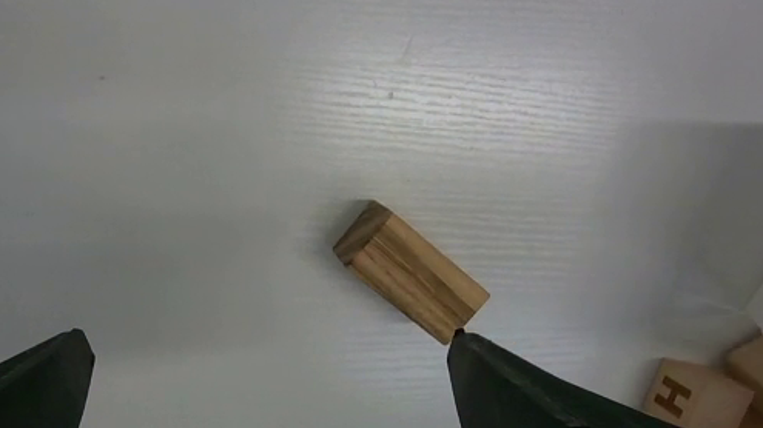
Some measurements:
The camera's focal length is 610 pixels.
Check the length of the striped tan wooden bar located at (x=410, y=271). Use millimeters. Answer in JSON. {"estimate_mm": 64}
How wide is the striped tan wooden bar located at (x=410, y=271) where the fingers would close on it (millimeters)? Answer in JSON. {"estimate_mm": 28}
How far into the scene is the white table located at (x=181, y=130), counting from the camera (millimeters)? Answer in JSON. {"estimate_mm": 246}
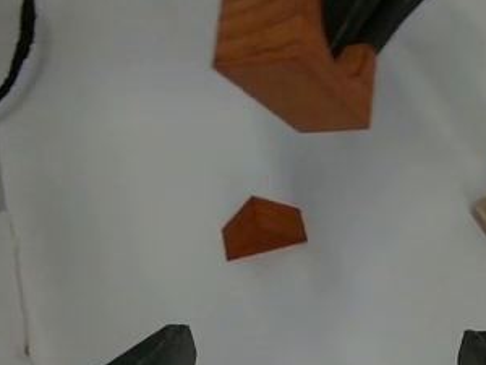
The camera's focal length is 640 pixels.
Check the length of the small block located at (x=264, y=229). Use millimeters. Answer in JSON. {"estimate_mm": 57}
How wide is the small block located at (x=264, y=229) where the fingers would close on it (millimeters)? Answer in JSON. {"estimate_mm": 37}
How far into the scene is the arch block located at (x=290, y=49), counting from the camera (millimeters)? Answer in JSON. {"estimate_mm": 183}
